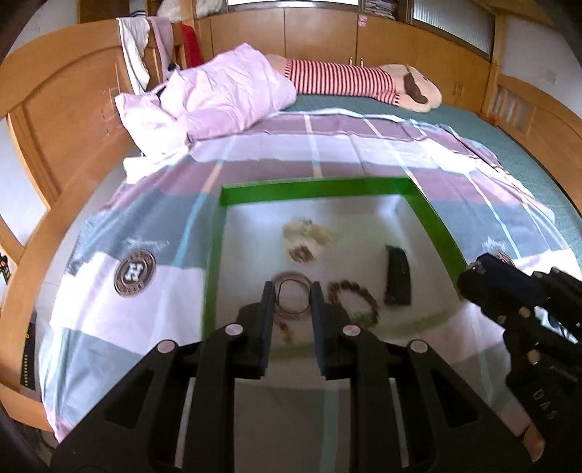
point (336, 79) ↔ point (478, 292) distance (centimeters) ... 102.7
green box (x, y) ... (215, 262)
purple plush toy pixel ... No purple plush toy in this image
